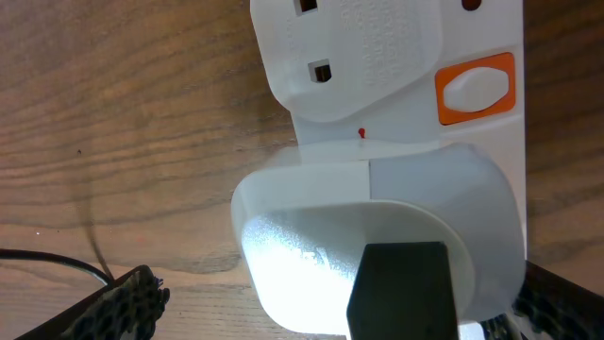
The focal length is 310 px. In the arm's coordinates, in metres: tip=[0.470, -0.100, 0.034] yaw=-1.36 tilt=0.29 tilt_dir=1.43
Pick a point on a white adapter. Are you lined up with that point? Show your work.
White adapter: pixel (394, 72)
Going straight down, the gripper lands at: (298, 281)
Offset right in the picture ≈ 0.022 m
Offset up in the picture ≈ 0.062 m
Picture right, in the arm's axes = (cos(yaw), sin(yaw)) = (cos(-1.36), sin(-1.36)) = (0.209, -0.978)
Picture up, in the arm's axes = (-sin(yaw), cos(yaw)) = (0.978, 0.209)
Move = offset right · picture right + offset up · picture up = 0.022 · (0.209, -0.978) + 0.062 · (0.978, 0.209) = (0.065, -0.009) m
Goal = tip + move = (0.470, -0.100) + (0.065, -0.009) = (0.535, -0.109) m
Length of the move = √(0.065² + (-0.009)²) = 0.066 m
Lined up (within 0.02 m)? 0.066 ≥ 0.02, so no
